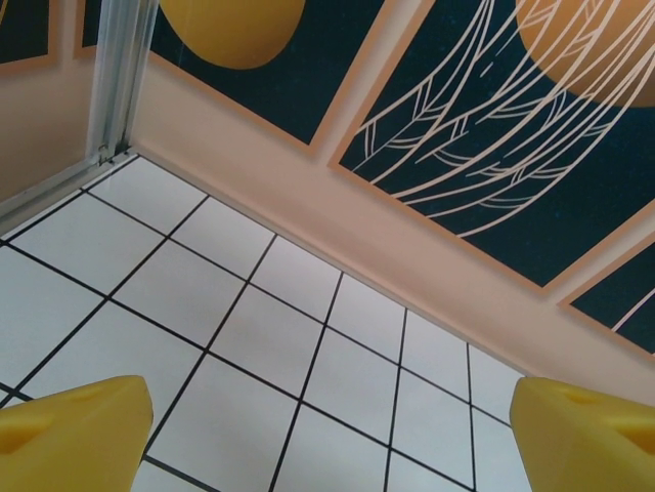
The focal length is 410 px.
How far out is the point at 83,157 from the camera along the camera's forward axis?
50.0cm

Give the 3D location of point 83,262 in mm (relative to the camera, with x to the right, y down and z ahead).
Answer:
(-226, 14, 374)

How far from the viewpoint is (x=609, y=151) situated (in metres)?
0.413

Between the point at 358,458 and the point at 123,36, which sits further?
the point at 123,36

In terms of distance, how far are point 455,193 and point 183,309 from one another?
1.078 ft

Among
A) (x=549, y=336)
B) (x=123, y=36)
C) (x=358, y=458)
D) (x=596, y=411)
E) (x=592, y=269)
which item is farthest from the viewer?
(x=549, y=336)

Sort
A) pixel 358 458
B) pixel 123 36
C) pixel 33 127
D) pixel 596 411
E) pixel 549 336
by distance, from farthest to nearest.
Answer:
pixel 549 336 → pixel 123 36 → pixel 33 127 → pixel 358 458 → pixel 596 411

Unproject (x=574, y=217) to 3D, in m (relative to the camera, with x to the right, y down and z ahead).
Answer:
(0.285, -0.035, 0.460)

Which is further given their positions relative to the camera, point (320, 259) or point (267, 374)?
point (320, 259)

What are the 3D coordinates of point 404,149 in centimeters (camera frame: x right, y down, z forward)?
(9.1, -11.4, 46.5)

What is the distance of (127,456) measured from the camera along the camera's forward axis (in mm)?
84

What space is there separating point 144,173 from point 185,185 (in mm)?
49

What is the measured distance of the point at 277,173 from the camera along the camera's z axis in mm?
523

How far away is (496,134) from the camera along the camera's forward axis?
0.431 m

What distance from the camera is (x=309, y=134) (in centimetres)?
48.3

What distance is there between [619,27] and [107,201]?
0.524 meters

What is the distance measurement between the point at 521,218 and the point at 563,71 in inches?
6.43

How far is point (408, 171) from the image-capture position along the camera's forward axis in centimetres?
47.8

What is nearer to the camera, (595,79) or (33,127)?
(595,79)

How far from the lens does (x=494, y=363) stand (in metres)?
0.552

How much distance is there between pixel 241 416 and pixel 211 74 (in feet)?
1.229

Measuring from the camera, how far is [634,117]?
39.1 centimetres

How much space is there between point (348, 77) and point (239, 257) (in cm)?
23.4
